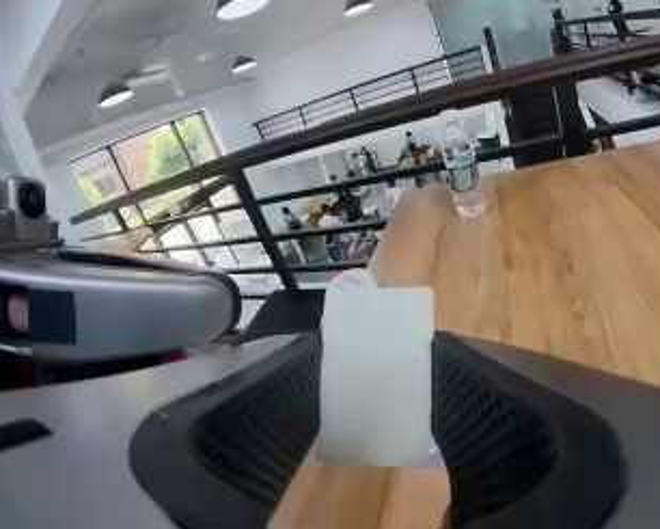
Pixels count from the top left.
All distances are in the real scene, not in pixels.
The spot at (244, 113) lies at a distance from the spot at (436, 381) of about 762 centimeters.
Going straight from the spot at (609, 240) to the spot at (393, 385) covers 52 centimeters.
The camera's distance to the spot at (609, 240) comes out to 40 centimeters.
Measured in 3D, the distance from the spot at (415, 394) to the spot at (535, 76) is 91 centimeters.
The range from the camera to the spot at (535, 76) is 65 centimeters.
